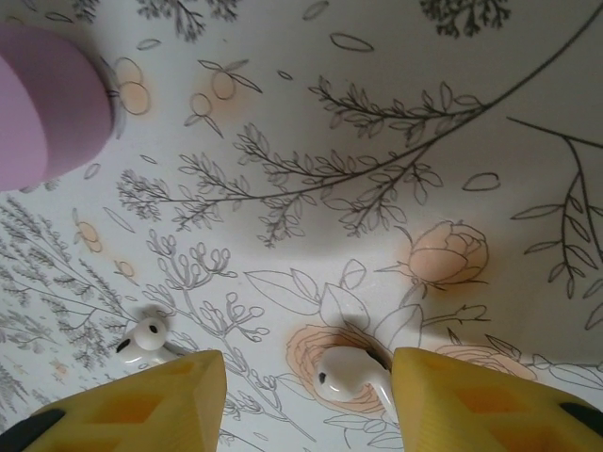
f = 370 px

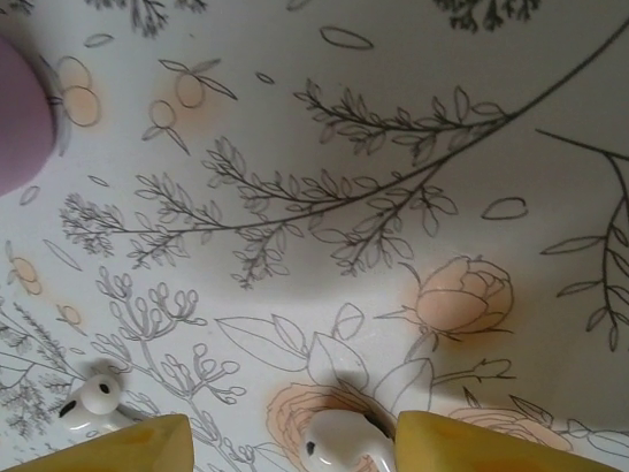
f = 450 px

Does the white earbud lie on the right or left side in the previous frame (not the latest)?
Left
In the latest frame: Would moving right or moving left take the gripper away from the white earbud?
Right
